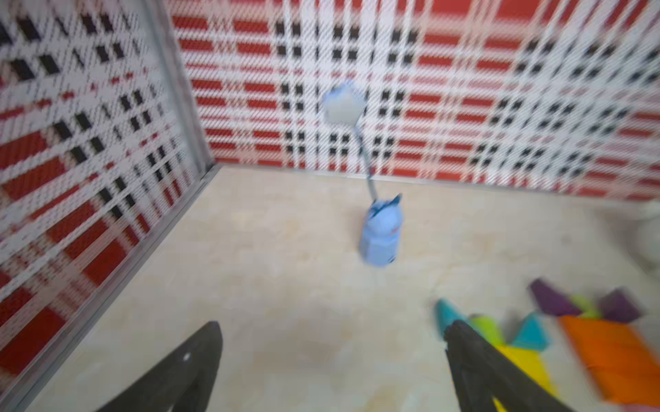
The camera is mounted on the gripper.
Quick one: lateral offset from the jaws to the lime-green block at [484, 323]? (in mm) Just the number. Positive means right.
+195
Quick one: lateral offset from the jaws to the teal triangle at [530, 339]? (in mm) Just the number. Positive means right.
+233
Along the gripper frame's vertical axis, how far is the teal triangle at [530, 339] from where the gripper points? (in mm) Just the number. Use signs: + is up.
-170
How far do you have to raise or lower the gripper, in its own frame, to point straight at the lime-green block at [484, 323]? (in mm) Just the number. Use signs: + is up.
-177
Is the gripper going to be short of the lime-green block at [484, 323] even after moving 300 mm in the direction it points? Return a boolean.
false
